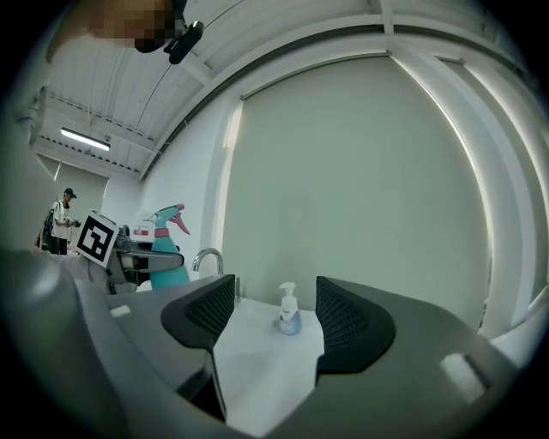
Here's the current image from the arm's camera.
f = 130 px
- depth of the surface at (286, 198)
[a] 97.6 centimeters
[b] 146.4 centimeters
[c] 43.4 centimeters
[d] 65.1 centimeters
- [d] 65.1 centimeters
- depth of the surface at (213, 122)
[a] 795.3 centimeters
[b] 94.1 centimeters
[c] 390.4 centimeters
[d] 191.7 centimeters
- [b] 94.1 centimeters
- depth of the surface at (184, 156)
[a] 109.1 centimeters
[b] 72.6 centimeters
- [a] 109.1 centimeters
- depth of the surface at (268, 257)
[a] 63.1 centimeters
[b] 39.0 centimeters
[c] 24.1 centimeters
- [a] 63.1 centimeters
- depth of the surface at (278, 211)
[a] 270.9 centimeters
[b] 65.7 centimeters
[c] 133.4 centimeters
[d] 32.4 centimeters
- [b] 65.7 centimeters
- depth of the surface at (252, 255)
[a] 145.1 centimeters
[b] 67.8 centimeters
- [b] 67.8 centimeters
